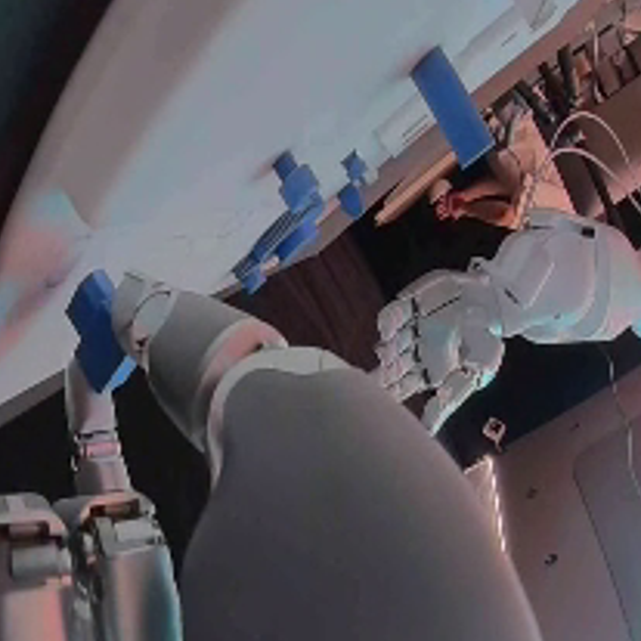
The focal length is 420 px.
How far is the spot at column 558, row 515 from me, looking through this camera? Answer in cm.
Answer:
240.1 centimetres
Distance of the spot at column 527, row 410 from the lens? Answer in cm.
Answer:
328.3 centimetres
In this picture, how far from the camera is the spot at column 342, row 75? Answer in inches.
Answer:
4.8 inches
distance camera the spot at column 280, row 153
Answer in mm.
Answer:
141 millimetres
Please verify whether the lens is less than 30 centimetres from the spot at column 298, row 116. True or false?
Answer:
true
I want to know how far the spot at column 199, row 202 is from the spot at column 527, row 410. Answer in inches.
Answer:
143.5 inches
